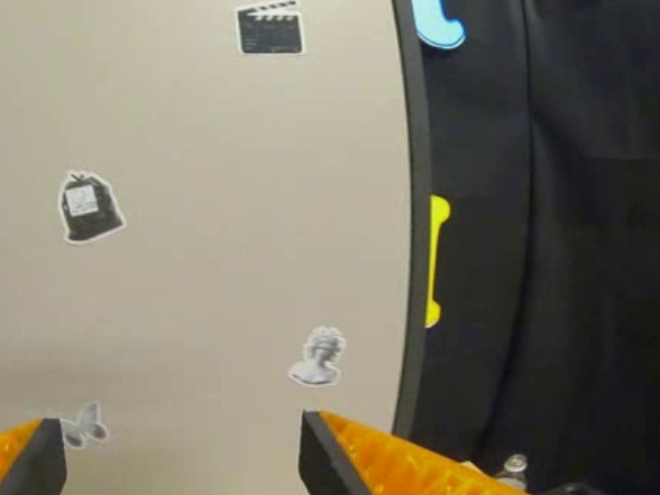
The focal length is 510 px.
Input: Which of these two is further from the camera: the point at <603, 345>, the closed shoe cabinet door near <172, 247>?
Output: point at <603, 345>
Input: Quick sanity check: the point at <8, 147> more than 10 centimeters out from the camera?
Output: Yes.
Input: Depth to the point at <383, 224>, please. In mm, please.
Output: 392
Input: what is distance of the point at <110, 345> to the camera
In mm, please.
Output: 346
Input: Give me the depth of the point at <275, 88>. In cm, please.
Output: 35.2
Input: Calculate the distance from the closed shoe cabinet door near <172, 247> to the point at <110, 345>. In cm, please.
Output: 9.8
